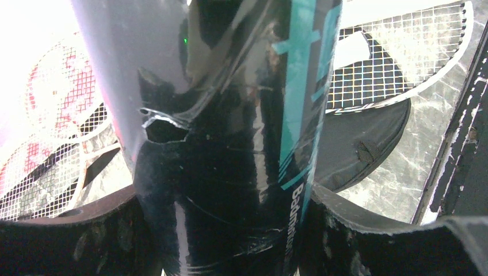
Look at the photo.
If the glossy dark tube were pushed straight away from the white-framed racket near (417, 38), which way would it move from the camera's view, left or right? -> Left
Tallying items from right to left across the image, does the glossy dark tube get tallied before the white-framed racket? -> No
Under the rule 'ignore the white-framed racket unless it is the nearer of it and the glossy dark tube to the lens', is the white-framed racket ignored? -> Yes
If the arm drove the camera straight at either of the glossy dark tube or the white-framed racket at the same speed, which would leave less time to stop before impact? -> The glossy dark tube
